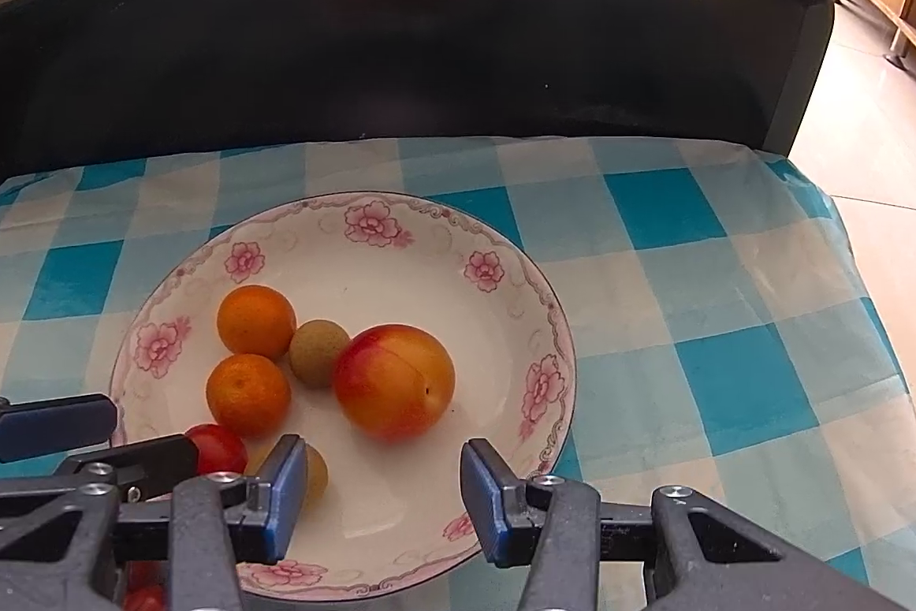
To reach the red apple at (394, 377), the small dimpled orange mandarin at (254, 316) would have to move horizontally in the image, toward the right.
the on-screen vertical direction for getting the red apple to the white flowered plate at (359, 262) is up
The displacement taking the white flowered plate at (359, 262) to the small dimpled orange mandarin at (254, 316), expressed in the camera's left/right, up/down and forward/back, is 4.1 centimeters left, 2.5 centimeters down and 4.1 centimeters back.
